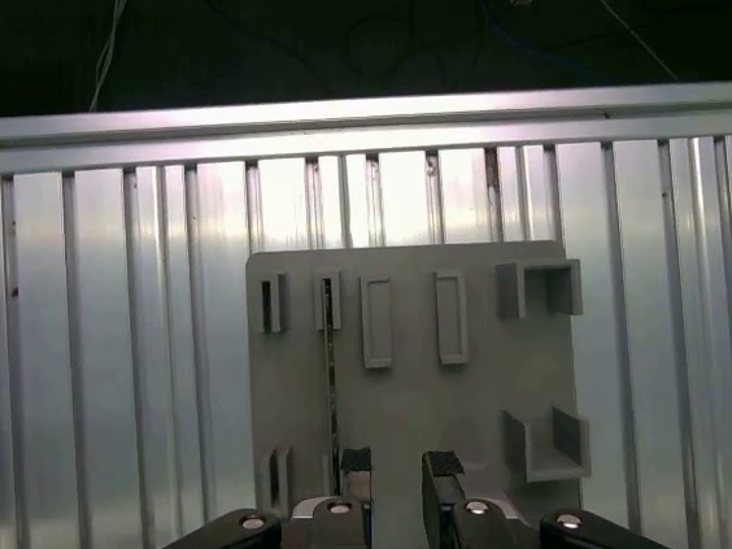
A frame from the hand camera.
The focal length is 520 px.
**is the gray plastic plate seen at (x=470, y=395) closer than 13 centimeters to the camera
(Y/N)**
N

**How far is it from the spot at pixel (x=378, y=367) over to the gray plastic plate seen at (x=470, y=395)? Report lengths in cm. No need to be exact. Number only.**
6

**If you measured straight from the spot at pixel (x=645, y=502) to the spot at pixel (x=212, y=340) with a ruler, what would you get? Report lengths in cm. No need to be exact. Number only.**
31

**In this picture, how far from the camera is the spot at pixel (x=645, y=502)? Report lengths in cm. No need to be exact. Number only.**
34

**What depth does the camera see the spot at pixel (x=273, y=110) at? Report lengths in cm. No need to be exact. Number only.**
34

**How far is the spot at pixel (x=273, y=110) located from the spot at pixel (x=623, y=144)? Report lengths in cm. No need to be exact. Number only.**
24

